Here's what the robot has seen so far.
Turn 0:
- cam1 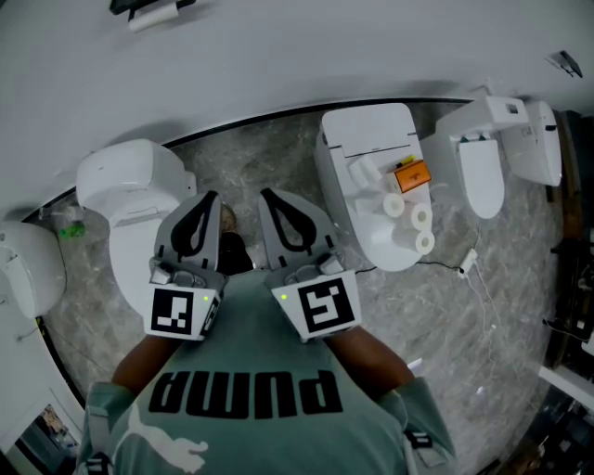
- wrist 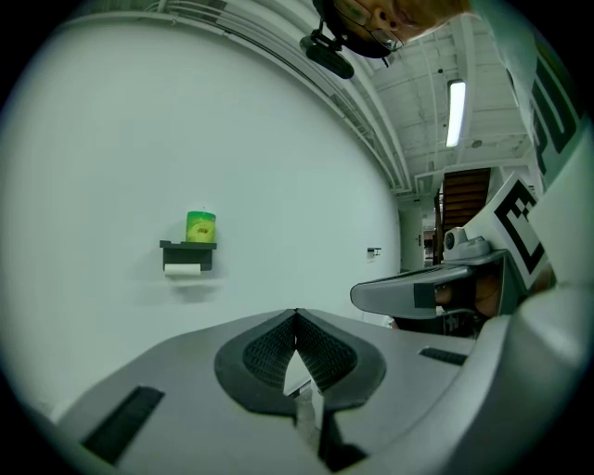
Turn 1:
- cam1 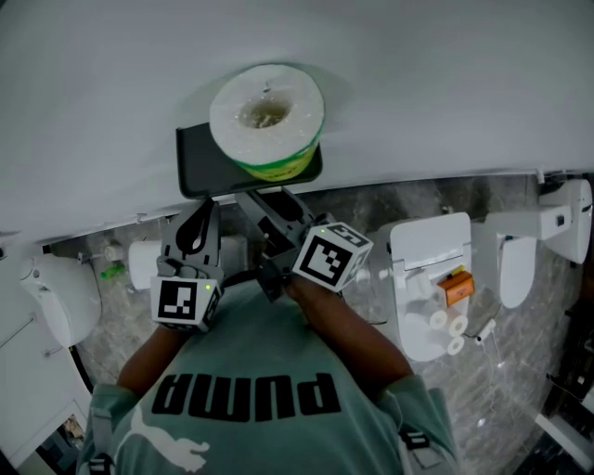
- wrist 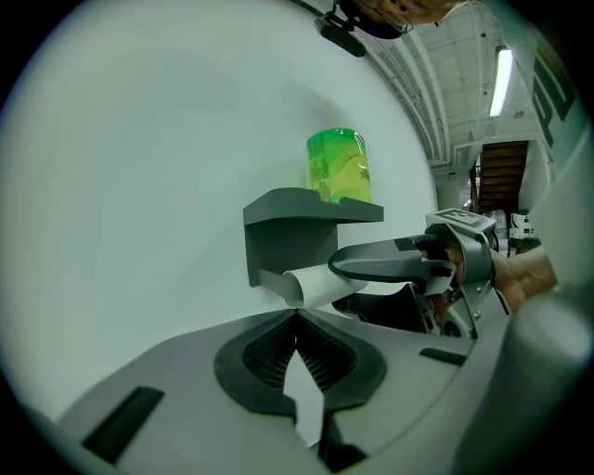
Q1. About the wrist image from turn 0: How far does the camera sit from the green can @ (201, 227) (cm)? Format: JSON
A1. {"value_cm": 37.9}

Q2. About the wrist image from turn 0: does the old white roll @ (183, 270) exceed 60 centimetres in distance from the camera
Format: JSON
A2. {"value": false}

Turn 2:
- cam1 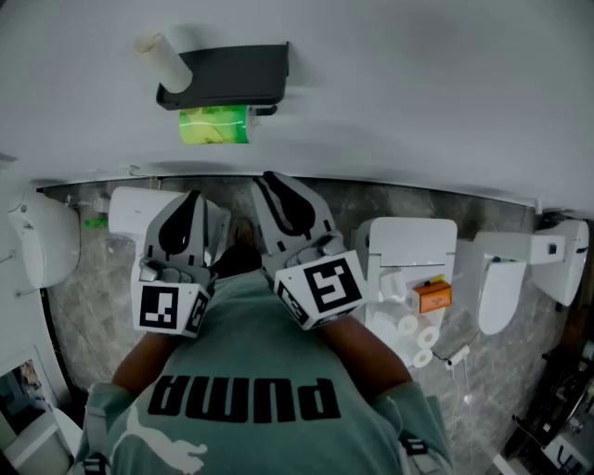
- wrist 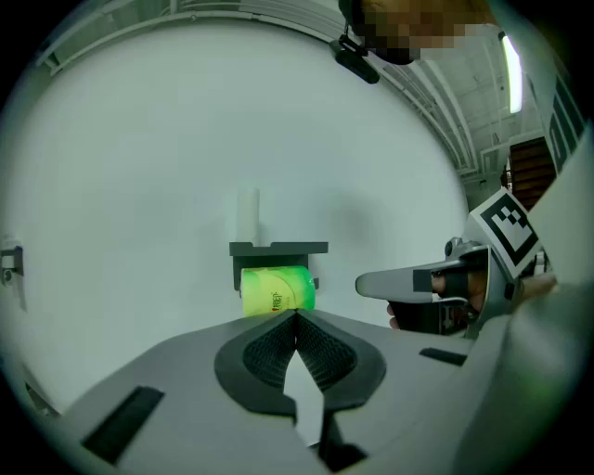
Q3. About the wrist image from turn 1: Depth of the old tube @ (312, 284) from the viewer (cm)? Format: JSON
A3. {"value_cm": 11.1}

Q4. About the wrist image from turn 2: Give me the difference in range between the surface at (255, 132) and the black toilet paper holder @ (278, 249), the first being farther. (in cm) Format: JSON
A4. {"value_cm": 7.5}

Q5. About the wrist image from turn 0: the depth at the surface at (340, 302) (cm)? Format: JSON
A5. {"value_cm": 102.5}

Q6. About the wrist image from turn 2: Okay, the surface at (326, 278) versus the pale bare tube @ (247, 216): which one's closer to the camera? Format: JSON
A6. {"value": "pale bare tube @ (247, 216)"}

